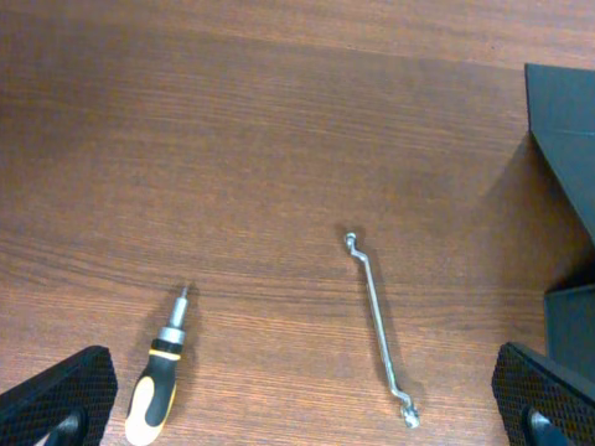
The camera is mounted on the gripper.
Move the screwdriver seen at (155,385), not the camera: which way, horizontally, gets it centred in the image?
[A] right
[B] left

A

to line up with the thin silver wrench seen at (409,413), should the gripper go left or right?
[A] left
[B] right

B

